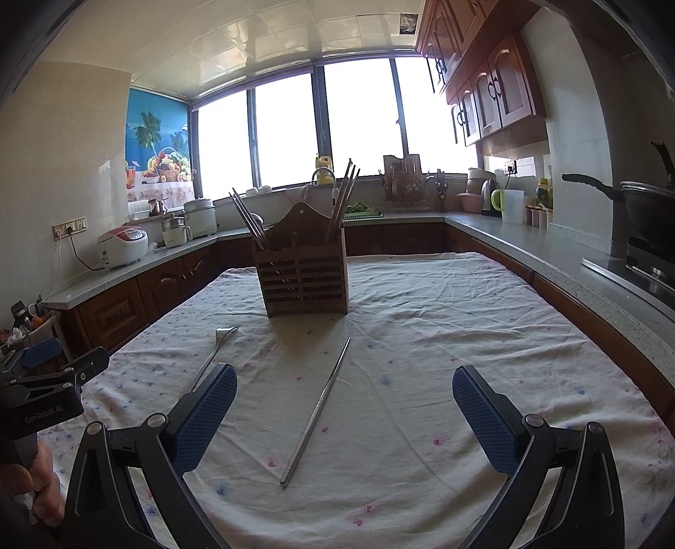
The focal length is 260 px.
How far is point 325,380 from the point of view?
0.271 m

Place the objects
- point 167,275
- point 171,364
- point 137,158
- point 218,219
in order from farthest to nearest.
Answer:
1. point 218,219
2. point 137,158
3. point 167,275
4. point 171,364

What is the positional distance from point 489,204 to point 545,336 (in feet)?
4.269

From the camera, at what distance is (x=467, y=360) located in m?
0.271

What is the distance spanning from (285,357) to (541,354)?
1.064 ft

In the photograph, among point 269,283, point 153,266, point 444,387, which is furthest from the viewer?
point 153,266

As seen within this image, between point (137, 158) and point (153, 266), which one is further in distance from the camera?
point (137, 158)

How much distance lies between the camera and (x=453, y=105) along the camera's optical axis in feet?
4.677

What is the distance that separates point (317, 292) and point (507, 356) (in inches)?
11.73

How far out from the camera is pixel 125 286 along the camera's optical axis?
0.853 metres

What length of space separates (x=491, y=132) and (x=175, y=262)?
180.6 centimetres

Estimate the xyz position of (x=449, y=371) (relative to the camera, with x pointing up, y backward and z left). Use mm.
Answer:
(-89, -259, -117)

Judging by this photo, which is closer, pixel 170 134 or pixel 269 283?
pixel 269 283

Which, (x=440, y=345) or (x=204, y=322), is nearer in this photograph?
(x=440, y=345)

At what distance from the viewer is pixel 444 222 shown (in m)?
1.317

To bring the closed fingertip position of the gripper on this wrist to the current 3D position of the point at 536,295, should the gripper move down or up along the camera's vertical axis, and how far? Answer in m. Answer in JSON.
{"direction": "up", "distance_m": 0.026}

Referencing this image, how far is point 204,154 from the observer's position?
2.085 meters

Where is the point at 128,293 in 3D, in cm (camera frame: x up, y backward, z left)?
(-1.7, -86.7, 95.7)

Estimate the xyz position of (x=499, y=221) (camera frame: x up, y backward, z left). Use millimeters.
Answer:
(340, -1087, -776)

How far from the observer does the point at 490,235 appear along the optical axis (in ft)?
2.343

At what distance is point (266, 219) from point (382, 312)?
6.100 ft

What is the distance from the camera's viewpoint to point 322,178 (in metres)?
1.834

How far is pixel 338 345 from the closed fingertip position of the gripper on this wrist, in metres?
0.212

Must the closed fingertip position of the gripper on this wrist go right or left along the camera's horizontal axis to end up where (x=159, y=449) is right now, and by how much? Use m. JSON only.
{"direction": "left", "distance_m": 0.051}

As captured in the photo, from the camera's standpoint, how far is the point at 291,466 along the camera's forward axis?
167mm

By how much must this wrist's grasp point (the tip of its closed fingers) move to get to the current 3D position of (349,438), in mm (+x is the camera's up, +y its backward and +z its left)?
(-88, -64, -5)

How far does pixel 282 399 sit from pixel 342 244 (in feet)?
0.795
